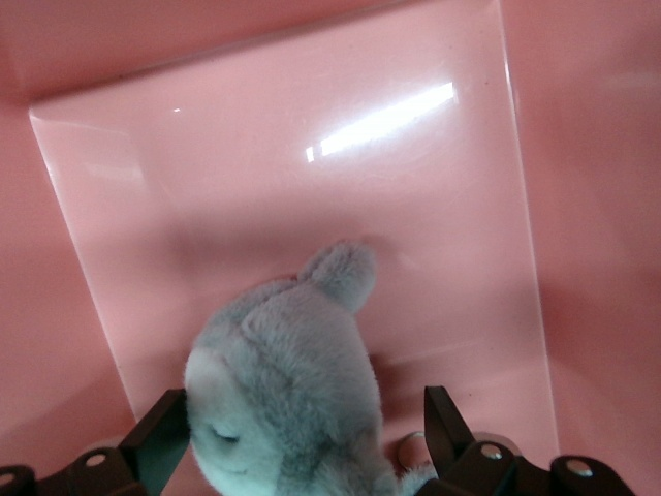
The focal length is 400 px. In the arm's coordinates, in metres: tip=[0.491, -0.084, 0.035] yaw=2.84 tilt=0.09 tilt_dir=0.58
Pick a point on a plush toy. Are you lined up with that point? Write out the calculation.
Plush toy: at (284, 403)
Spot straight below the gripper: (306, 395)
Error right in the picture ~ -0.002 m
Error up in the picture ~ 0.017 m
Picture right, in the arm's axes = (cos(yaw), sin(yaw)) = (cos(2.84), sin(2.84)) = (-0.955, 0.297)
Picture up, in the arm's axes = (-sin(yaw), cos(yaw)) = (-0.297, -0.955)
Move = error right * picture right + error up * picture up = -0.002 * (-0.955, 0.297) + 0.017 * (-0.297, -0.955) = (-0.003, -0.017) m
New position = tip + move = (0.491, -0.084) + (-0.003, -0.017) = (0.488, -0.101) m
Length of the move = sqrt((-0.003)**2 + (-0.017)**2) = 0.017 m
Lined up (within 0.02 m)? 0.017 < 0.02, so yes
